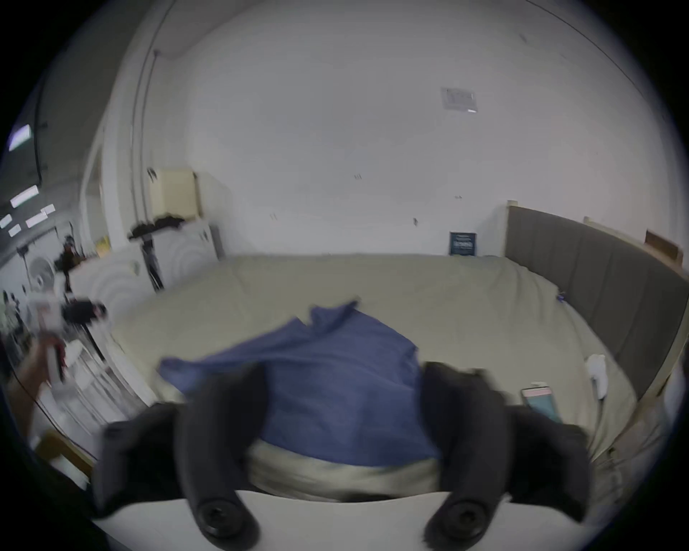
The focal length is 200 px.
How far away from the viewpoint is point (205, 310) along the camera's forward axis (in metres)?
0.692

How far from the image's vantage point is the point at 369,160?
1103 millimetres

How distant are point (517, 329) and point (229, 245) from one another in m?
1.989

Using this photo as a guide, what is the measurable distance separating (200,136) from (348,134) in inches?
56.71

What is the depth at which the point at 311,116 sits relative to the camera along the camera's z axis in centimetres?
105.5

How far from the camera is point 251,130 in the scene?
3.841 ft

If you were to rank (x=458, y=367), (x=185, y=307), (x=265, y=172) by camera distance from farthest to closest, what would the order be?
1. (x=265, y=172)
2. (x=185, y=307)
3. (x=458, y=367)

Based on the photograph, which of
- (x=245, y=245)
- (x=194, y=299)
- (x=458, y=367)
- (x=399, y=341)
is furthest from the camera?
(x=245, y=245)

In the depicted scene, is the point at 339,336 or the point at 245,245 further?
the point at 245,245

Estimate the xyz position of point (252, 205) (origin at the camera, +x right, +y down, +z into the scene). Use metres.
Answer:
(-0.715, -0.544, 1.418)

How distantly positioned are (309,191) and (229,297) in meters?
0.858

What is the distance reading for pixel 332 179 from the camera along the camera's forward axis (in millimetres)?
1203

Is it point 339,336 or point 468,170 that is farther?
point 468,170

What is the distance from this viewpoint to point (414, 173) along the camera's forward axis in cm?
106.6

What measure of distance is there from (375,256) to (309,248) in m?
0.508

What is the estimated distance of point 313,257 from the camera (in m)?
1.254

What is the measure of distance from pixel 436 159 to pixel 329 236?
2.795 ft

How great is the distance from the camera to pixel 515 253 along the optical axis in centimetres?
83.8

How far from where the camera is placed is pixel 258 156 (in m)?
1.248

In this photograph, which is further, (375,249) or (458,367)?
(375,249)

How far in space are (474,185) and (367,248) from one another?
2.637ft

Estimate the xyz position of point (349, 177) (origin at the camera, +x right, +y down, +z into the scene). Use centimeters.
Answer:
(2.9, -61.5, 117.3)

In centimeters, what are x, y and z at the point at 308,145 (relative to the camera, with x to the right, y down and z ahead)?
(-23.7, -85.1, 114.6)
